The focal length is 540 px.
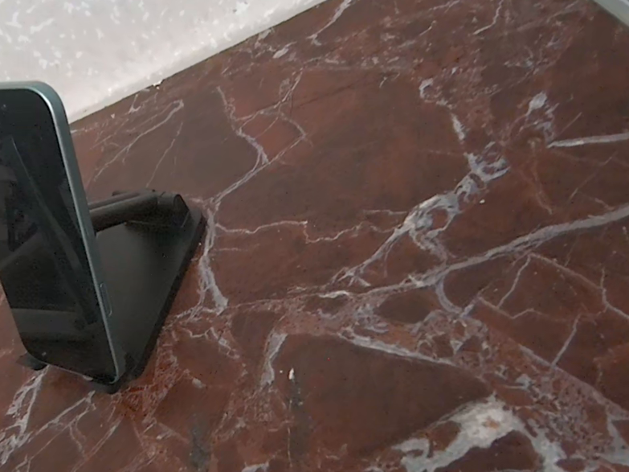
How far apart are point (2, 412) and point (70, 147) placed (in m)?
0.176

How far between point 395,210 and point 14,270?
0.212 m

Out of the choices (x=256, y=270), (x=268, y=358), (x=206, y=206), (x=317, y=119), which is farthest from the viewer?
(x=317, y=119)

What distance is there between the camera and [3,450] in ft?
0.897

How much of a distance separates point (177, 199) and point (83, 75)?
20.8 centimetres

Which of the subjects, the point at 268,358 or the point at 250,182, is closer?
the point at 268,358

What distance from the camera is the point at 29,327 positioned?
270 mm

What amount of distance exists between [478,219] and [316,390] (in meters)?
0.122

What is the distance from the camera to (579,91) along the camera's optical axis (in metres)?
0.359

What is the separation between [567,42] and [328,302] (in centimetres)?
21.3

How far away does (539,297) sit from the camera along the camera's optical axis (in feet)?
0.944

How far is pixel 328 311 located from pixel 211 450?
9.2 cm

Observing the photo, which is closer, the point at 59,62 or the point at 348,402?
the point at 348,402

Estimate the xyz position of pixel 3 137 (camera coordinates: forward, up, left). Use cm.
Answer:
(21.6, 4.1, 13.5)

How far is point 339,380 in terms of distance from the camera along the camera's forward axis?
274 mm

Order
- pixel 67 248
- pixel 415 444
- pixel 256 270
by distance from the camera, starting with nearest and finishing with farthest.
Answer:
pixel 67 248 → pixel 415 444 → pixel 256 270

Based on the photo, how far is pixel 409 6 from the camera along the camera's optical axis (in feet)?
1.427

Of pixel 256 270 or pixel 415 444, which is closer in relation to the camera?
pixel 415 444

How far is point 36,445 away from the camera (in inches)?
10.73

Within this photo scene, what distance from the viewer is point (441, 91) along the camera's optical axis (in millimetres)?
379

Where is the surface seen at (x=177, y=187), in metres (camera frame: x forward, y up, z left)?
(0.372, 0.031, 0.097)

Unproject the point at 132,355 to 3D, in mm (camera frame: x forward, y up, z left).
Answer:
(289, -63, 103)

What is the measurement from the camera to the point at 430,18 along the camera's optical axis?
1.386 feet
